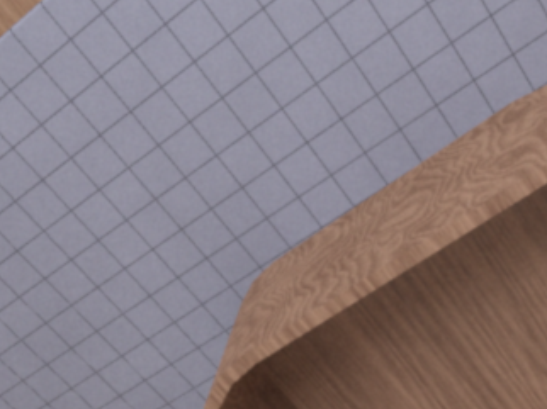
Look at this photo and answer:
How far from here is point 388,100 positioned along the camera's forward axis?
0.239 meters

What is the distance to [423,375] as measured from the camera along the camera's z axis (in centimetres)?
28.2

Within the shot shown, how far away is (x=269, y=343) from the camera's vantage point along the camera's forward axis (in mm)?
202

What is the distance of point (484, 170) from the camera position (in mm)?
194

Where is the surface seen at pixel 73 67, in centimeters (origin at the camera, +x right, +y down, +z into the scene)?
(-8.4, -5.9, 25.3)

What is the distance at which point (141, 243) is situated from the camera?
0.279m

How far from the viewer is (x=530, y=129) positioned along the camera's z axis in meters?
0.195

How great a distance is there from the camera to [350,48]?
0.234 m

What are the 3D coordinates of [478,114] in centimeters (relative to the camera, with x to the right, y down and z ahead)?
(8.8, -3.9, 23.6)

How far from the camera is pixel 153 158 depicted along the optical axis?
263 mm
